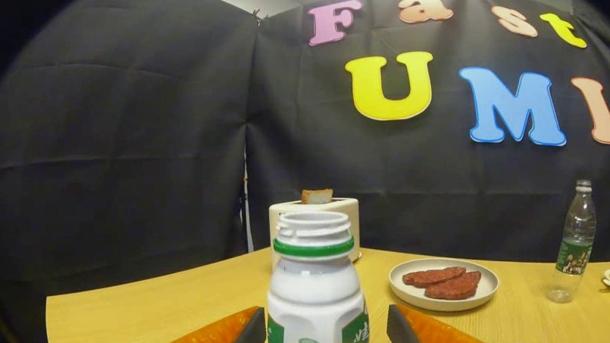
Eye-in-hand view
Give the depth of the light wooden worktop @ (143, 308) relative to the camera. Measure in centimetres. 24 cm.
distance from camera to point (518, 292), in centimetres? About 24 cm from the camera.
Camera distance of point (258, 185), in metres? I'd say 0.97 m.
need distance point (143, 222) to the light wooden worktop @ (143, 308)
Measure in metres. I'd say 0.48 m.
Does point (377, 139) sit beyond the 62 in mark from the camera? no
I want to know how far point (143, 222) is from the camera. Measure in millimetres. Roughly 632 mm from the viewpoint.
